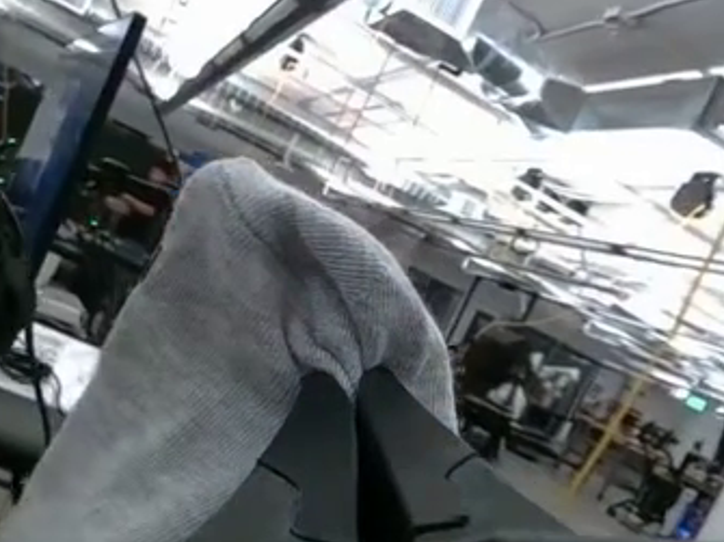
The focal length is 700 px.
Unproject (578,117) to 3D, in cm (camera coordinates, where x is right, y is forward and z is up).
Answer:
(128.0, 447.2, 92.4)

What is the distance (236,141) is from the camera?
5.41m

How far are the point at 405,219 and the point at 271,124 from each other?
1.26 m

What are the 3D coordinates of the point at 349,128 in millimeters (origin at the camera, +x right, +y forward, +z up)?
(-112, 5200, 1042)

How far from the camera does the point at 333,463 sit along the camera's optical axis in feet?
0.25

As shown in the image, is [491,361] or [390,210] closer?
[491,361]

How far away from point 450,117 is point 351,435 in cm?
524.3

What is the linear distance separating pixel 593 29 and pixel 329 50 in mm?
1889

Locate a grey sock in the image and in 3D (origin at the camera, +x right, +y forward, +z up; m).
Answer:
(210, 329), at (-0.025, 0.115, -0.010)

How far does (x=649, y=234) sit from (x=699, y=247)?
12.44 inches

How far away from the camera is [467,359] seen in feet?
15.76

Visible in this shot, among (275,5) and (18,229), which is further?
(275,5)

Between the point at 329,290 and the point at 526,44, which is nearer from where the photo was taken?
the point at 329,290

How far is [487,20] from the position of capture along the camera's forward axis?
3943 millimetres

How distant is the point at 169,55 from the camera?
4.95m

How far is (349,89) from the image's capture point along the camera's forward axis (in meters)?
5.16

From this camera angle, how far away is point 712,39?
11.951 feet

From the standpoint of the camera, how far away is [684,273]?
201.13 inches
